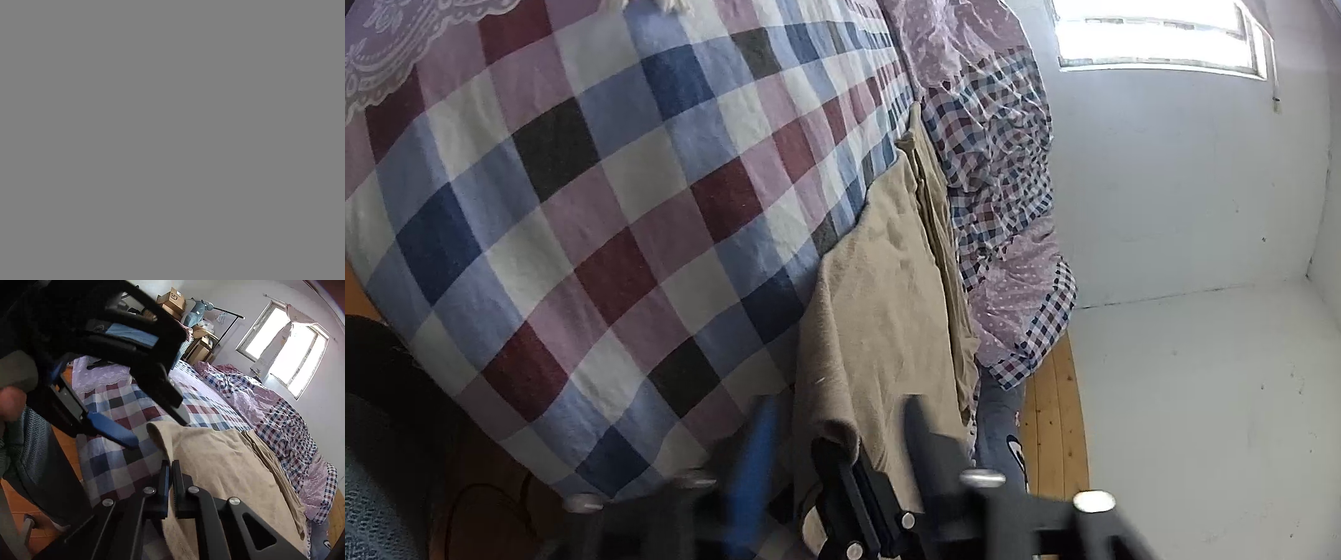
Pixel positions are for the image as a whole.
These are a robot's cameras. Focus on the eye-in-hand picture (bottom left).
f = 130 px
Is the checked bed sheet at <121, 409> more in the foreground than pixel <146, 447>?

No

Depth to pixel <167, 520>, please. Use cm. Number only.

10.9

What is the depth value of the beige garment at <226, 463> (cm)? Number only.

18.9

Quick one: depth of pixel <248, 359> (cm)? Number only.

121.3

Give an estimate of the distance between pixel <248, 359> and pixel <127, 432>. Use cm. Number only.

168.5

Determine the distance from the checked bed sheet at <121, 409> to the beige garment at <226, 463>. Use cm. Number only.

19.0

